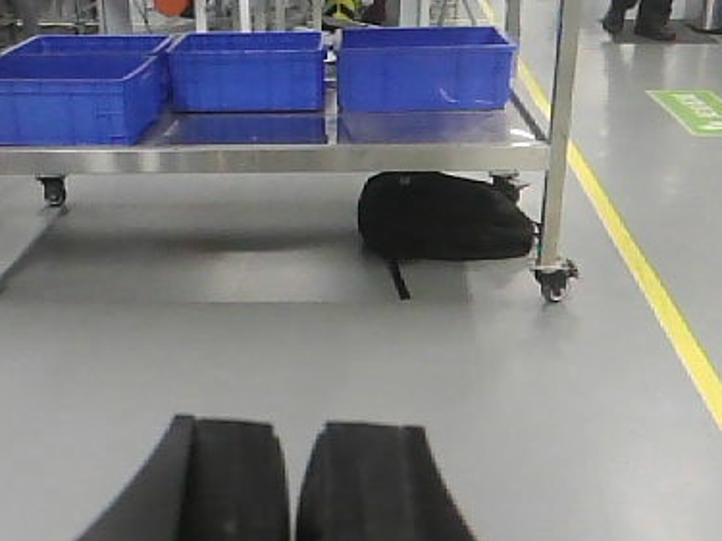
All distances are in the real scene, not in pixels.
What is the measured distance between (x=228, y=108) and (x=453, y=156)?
0.658m

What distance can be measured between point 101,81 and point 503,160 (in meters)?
0.928

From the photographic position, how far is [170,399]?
1857mm

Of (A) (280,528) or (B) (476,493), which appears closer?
(A) (280,528)

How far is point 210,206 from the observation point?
285.7cm

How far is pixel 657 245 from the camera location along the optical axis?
2677 mm

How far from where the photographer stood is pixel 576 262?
2.544m

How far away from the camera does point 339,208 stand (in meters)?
2.862

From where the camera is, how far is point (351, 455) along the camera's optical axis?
0.101 metres

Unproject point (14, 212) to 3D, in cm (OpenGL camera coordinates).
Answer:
(-103.2, 17.4, -276.0)

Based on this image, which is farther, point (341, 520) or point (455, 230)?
point (455, 230)

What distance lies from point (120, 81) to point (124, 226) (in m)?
0.655

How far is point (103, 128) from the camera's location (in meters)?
2.160

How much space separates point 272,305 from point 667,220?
49.69 inches

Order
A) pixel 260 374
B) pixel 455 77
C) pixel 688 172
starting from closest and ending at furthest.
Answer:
pixel 260 374, pixel 455 77, pixel 688 172

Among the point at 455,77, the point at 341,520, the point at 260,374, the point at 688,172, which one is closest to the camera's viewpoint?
the point at 341,520

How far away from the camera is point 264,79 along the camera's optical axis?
2.459 m

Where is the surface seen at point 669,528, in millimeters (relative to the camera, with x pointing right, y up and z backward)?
(487, -412, -1577)

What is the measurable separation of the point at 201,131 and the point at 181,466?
224.5 cm

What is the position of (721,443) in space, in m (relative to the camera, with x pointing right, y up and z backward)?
(0.647, -0.314, -1.803)

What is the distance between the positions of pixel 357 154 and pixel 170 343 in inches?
23.57

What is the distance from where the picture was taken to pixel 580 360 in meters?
2.070

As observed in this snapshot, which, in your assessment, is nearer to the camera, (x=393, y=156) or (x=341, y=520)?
(x=341, y=520)
